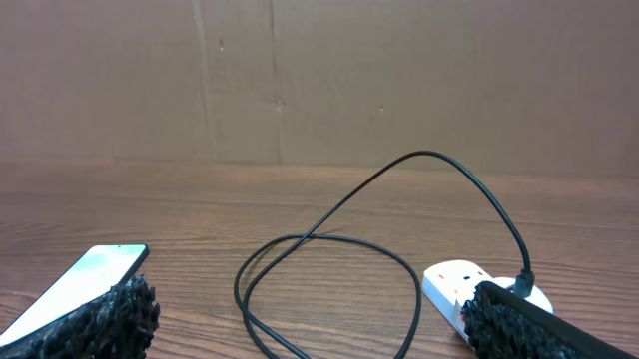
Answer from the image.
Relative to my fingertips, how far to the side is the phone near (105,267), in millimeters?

The off-center distance of the phone near (105,267) from the gripper centerline is 245 millimeters to the left.

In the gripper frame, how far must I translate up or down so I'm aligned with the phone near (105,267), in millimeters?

The gripper's vertical error to the phone near (105,267), expressed in its own frame, is 176 millimeters down.

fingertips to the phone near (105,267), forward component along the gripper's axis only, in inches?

The approach-axis offset between the TCP and the phone near (105,267) is 8.7 inches.

